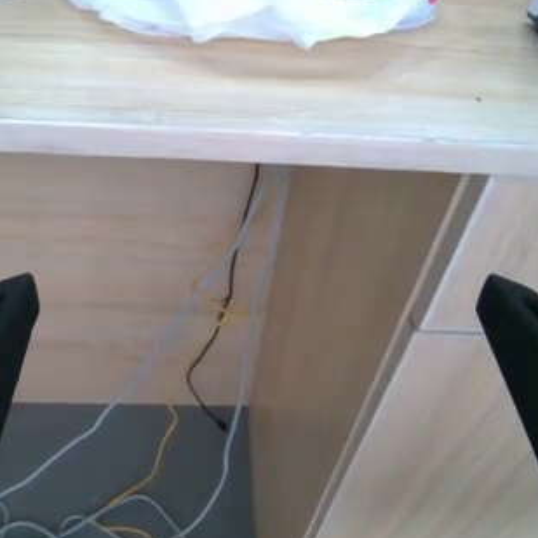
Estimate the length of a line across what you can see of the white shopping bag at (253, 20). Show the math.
True span ≈ 22.7 cm
Edges: (107, 20), (430, 20)
Apparent span = 430 - 107 = 323 px
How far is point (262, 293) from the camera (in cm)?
108.2
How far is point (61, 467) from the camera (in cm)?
124.1
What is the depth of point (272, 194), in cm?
91.1
